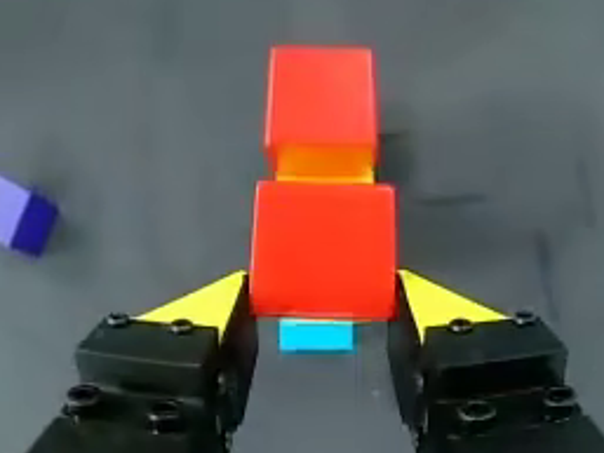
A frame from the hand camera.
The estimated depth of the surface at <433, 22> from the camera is 265 mm.
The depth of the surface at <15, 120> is 262 mm.
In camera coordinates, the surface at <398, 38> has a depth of 263 mm.
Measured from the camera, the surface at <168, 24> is 271 mm away.
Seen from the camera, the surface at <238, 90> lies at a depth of 260 mm.
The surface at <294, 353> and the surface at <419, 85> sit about 155 mm from each other.
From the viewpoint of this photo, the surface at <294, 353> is 231 mm away.
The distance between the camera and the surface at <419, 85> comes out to 257 mm.
